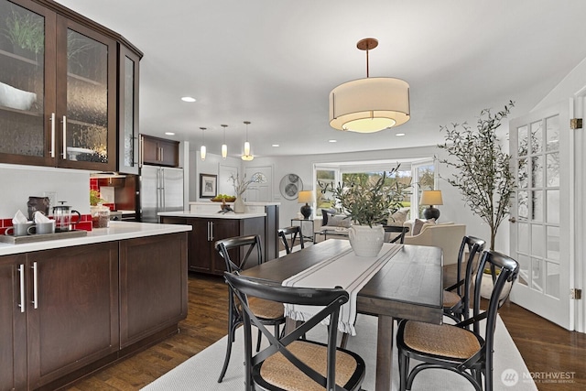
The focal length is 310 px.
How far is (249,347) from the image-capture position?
1.28m

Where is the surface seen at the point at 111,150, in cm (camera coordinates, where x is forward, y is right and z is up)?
(239, -141, 35)

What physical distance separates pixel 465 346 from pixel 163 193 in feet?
19.4

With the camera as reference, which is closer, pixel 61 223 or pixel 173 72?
pixel 61 223

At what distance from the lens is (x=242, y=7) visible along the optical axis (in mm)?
1890

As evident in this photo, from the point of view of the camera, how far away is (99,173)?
8.73 feet

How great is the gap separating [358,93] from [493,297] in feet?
4.67

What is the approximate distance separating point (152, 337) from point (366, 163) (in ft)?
23.7

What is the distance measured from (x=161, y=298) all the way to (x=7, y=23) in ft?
6.71

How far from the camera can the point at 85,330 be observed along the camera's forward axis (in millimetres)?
1955

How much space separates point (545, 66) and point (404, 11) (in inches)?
69.9

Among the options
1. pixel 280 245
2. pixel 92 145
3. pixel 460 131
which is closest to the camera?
pixel 92 145

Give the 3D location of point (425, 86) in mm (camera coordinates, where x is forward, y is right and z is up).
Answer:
(3266, 1404, 1156)

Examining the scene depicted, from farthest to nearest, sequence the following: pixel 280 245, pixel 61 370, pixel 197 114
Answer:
1. pixel 280 245
2. pixel 197 114
3. pixel 61 370

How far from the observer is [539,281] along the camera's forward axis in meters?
3.14

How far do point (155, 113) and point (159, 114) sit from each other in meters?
0.06

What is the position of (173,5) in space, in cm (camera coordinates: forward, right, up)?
(187, -72, 115)

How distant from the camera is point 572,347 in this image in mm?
2418

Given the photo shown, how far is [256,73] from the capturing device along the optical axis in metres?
2.92

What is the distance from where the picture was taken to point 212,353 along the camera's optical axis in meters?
2.29

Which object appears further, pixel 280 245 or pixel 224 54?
pixel 280 245

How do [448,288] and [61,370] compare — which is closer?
[61,370]

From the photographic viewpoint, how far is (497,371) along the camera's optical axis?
2053mm
